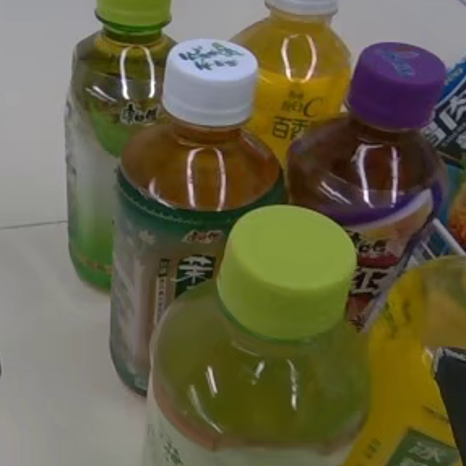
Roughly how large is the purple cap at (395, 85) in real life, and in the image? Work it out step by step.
True size: about 2.9 cm
Opposite edges: (382, 128), (409, 46)
Size in pixels = sqrt((409 - 382)^2 + (128 - 46)^2) = 86 px
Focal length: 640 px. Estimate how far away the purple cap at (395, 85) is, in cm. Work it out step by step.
Distance = focal length * true size / size in pixels = 640 * 2.9 / 86 = 21.6 cm
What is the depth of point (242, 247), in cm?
14.3
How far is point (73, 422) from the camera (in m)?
0.275
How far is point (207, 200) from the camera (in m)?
0.210
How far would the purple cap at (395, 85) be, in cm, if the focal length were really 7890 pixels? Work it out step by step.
Distance = focal length * true size / size in pixels = 7890 * 2.9 / 86 = 266.1 cm
